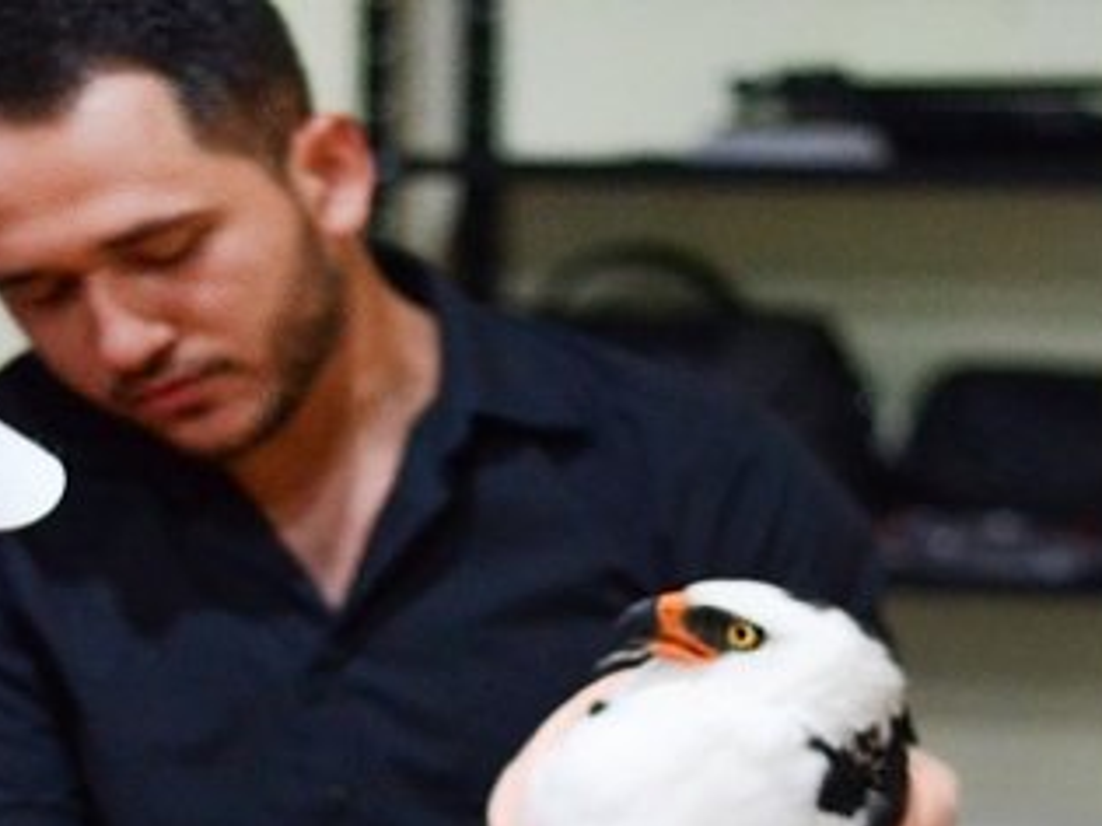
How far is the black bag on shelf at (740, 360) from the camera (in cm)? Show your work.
Opposite edges: (538, 289), (887, 494)
Physical size ≈ 41.2 cm
Size in the image = √((887 − 538)² + (494 − 289)²) = 405 px
Focal length ≈ 3650 px
Distance from the camera = focal length × physical size ÷ size in the image = 3650 × 41.2 ÷ 405 = 371.3 cm
